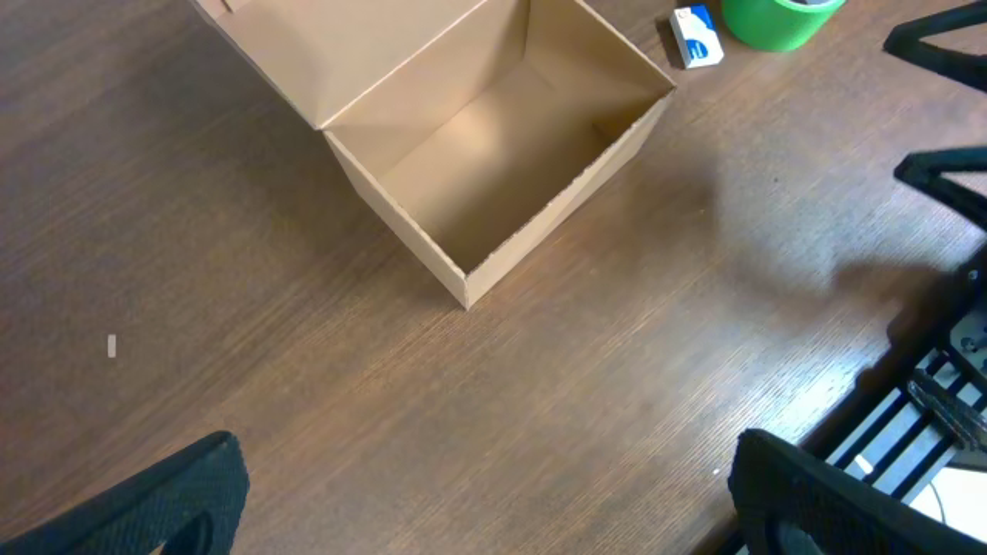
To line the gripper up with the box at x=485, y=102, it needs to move 0.9 cm left.
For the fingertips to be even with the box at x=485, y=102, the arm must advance 38.2 cm.
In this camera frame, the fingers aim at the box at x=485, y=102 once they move up.
